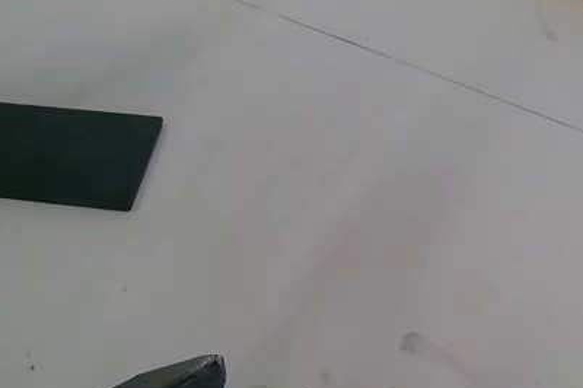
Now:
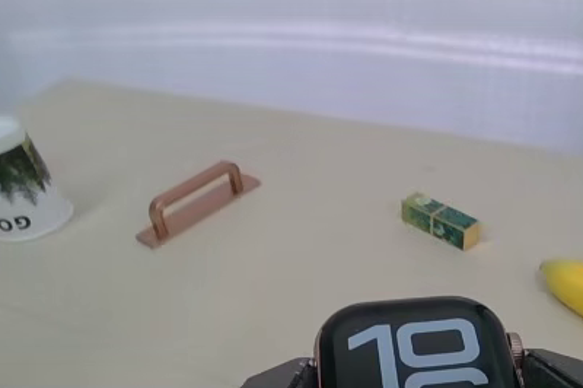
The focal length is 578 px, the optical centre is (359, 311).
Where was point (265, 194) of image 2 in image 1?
out of view
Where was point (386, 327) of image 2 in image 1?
moved
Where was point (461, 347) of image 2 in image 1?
moved
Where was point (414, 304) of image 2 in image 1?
moved
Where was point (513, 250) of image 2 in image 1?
out of view
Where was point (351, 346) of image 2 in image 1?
moved
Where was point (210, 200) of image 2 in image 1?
out of view
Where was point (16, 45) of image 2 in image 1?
out of view
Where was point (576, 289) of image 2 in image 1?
out of view
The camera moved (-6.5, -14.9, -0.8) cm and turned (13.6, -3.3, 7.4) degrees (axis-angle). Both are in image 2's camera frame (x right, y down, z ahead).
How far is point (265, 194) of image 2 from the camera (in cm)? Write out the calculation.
In image 1: out of view, so can't triangulate
Depth by eye ≈ 55.6 cm
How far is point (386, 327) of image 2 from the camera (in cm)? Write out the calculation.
In image 1: it moved, so can't triangulate
Depth by eye ≈ 10.5 cm
